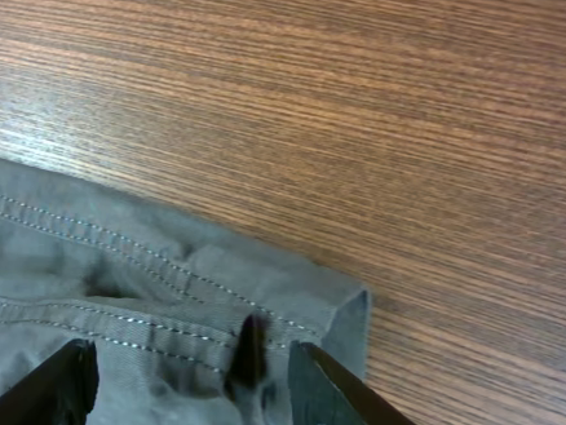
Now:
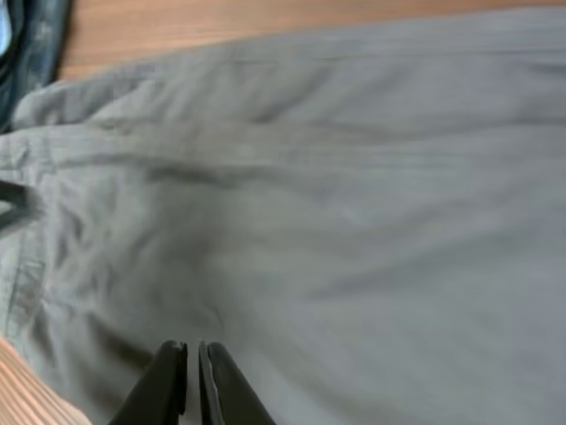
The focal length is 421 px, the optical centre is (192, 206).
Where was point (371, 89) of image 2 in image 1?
out of view
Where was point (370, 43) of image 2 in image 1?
out of view
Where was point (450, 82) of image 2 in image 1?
[51, 222]
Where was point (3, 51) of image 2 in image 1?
out of view
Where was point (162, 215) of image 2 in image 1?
out of view
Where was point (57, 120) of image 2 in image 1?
out of view
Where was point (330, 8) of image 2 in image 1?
out of view
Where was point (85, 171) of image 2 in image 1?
out of view
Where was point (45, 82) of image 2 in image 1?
out of view
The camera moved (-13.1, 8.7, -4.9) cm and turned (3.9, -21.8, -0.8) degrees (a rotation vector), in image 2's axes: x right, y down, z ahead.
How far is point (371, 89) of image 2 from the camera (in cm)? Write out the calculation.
Match in image 1: out of view, so can't triangulate
Depth by eye ≈ 25.1 cm
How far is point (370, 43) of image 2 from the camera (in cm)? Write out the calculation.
Match in image 1: out of view, so can't triangulate
Depth by eye ≈ 25.8 cm
